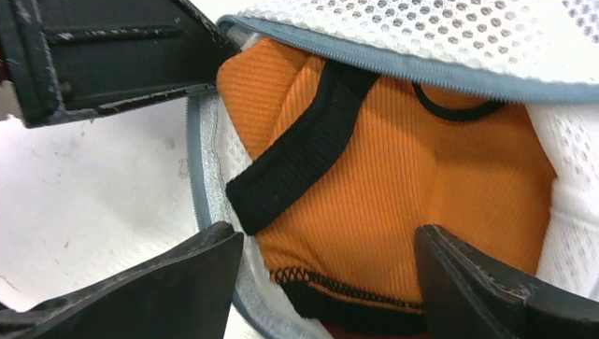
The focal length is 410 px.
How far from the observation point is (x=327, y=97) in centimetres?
13.1

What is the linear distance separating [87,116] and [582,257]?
0.159 metres

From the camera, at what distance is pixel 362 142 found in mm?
135

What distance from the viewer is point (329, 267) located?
0.446ft

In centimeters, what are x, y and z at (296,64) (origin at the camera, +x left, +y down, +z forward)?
(0.1, -3.5, 13.8)

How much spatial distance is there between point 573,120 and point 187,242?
121mm

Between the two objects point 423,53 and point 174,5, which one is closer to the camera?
point 423,53

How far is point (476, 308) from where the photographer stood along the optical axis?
0.282 feet

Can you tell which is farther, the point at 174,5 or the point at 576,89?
the point at 174,5

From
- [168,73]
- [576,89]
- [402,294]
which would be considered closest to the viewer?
[576,89]

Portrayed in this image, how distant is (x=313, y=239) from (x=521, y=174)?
0.243 feet

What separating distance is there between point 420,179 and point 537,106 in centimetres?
4.3

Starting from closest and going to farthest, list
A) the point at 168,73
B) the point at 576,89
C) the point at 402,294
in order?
the point at 576,89, the point at 402,294, the point at 168,73

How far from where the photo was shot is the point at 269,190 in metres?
0.134

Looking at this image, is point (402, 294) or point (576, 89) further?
point (402, 294)

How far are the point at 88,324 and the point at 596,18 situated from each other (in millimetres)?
164

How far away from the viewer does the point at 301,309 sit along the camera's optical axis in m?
0.142

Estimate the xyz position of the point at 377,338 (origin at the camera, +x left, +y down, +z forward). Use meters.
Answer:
(-0.028, 0.059, 0.138)

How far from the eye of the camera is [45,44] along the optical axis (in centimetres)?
11.7

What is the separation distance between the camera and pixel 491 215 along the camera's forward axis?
134 millimetres

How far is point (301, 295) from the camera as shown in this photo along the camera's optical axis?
14.0cm

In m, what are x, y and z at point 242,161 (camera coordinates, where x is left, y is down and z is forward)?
(0.020, -0.003, 0.145)

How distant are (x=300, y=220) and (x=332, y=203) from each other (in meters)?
0.012
